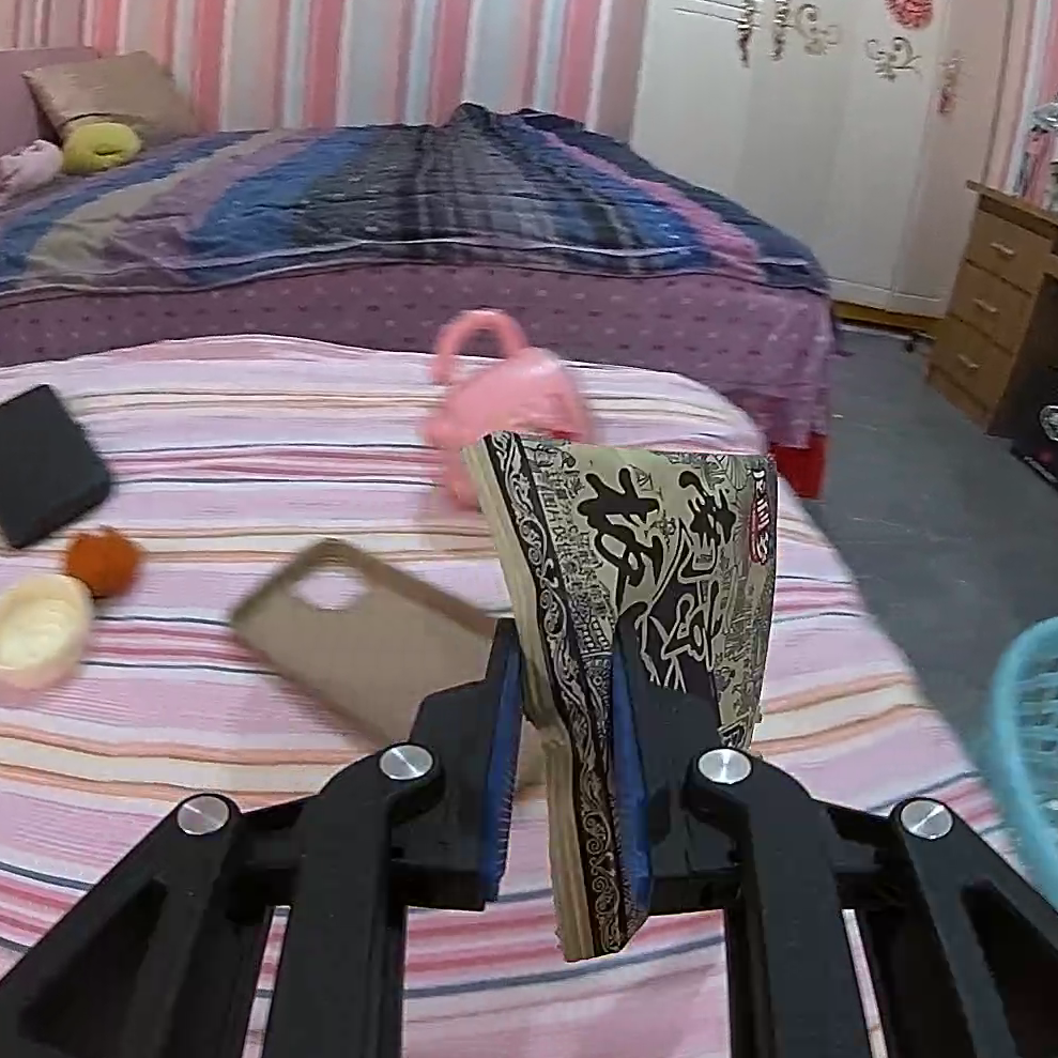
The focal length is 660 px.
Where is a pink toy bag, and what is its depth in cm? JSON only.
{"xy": [504, 407], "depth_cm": 32.3}
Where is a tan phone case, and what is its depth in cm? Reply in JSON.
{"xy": [376, 631], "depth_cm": 27.0}
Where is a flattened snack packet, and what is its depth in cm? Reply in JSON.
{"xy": [648, 588], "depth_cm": 11.7}
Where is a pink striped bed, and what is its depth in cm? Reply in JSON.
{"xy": [28, 760], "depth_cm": 17.9}
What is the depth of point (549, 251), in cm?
86.8
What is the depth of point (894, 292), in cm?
245.7
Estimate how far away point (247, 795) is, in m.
0.195
